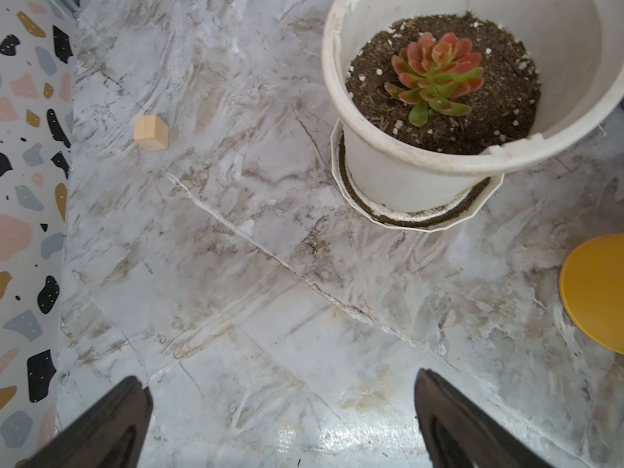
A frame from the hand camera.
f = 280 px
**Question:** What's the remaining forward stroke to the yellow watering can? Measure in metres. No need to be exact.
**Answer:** 0.12 m.

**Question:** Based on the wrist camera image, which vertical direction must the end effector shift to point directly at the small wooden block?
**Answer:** Up.

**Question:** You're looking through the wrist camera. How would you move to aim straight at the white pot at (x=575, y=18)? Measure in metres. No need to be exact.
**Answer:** Right 0.18 m / up 0.12 m.

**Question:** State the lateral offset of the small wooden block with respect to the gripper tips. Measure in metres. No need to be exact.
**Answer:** Left 0.16 m.

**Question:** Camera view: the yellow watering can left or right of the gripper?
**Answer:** Right.

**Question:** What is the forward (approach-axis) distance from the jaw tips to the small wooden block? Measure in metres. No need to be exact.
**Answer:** 0.29 m.

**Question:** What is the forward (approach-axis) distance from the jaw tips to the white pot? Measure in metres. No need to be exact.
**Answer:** 0.14 m.

